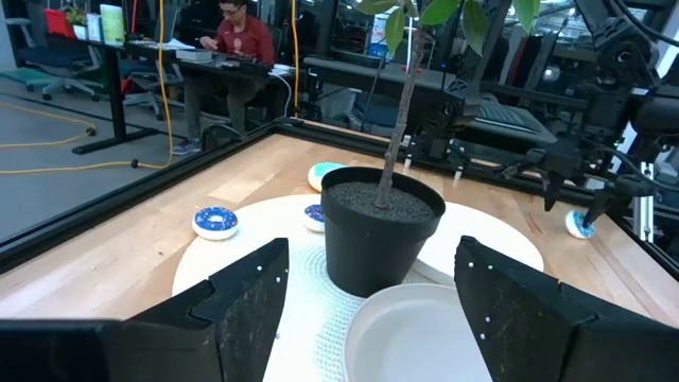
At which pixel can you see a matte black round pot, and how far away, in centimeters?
(381,227), 28.8 centimeters

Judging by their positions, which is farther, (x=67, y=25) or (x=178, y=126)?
(x=178, y=126)

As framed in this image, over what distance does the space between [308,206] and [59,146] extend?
2.797m

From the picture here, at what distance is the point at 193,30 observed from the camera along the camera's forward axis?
2.688 metres

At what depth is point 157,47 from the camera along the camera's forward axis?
2.116m

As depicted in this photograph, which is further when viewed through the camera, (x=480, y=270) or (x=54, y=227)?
(x=54, y=227)

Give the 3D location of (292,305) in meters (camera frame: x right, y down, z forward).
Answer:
(-0.046, 0.101, 0.315)

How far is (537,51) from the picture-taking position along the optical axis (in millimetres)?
3079

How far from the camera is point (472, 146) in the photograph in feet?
2.810

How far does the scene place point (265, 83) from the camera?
78.31 inches

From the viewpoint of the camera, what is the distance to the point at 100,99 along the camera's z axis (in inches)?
135.59

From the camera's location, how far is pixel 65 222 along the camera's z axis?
1.158 feet

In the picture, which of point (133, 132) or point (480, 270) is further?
point (133, 132)

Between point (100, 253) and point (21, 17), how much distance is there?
13.628ft

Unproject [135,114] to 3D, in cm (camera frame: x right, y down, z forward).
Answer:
(-196.6, -76.8, 323.0)

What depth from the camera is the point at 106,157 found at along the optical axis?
7.797ft

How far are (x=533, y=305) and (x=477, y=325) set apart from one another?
0.025 metres

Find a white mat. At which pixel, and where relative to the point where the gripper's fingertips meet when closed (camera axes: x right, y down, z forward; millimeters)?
(309, 277), offset (-44, 66, 245)

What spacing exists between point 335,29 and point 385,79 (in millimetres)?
279
